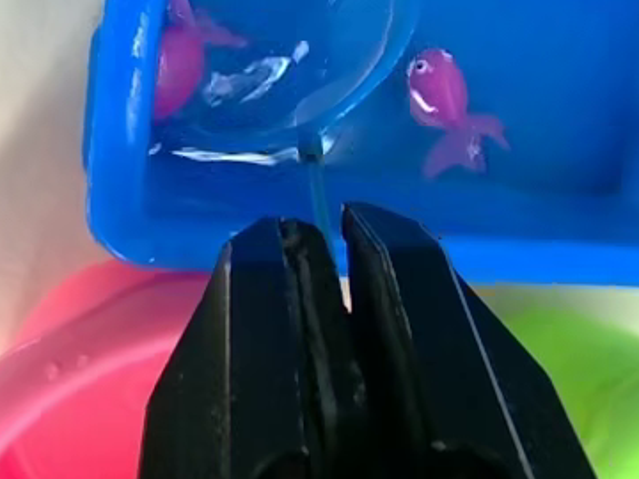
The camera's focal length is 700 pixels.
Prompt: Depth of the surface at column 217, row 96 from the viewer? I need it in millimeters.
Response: Approximately 184 millimeters.

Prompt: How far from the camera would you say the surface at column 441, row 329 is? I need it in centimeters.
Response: It's about 6.6 centimeters away.

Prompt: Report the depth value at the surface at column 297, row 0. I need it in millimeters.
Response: I'd estimate 183 millimeters.

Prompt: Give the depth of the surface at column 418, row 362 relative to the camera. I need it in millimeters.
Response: It's 63 millimeters away.

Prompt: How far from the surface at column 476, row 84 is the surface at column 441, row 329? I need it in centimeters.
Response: My estimate is 15.3 centimeters.

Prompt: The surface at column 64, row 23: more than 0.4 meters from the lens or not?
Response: No

